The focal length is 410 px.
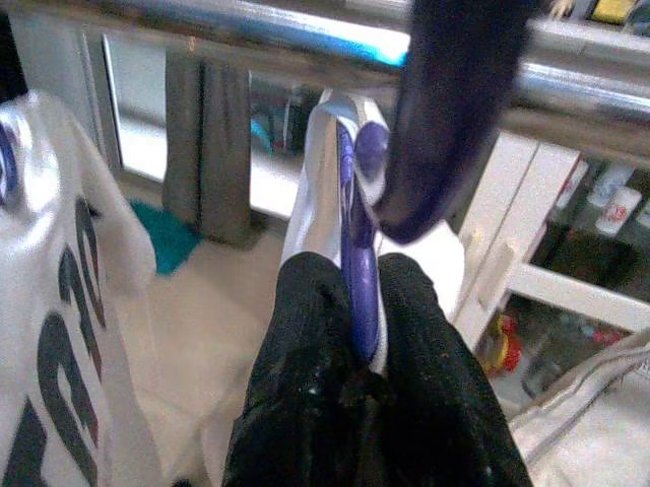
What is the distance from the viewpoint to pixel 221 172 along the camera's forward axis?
114.2 cm

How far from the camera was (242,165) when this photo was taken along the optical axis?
1160 millimetres

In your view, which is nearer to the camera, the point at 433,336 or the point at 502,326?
the point at 433,336

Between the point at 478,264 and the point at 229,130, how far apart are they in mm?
709

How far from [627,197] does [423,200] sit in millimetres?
800

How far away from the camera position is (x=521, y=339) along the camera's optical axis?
952 mm

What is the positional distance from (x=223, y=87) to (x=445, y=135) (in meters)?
1.05

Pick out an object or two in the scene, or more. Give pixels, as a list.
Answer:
- purple hanger (358, 254)

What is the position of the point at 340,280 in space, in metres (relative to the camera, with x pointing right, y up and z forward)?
(0.003, -0.008, 0.077)

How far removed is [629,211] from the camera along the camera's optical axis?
69.4 centimetres

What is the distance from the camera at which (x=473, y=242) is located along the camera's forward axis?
72.4cm

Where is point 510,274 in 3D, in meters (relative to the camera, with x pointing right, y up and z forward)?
(0.332, -0.068, 0.726)

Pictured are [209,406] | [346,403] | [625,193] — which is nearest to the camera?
[346,403]

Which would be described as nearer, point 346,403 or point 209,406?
point 346,403

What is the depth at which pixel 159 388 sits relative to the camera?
93.5cm

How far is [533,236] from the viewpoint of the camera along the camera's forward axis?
68.8 centimetres

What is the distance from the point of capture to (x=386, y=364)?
0.217ft

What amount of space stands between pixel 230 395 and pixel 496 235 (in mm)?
680
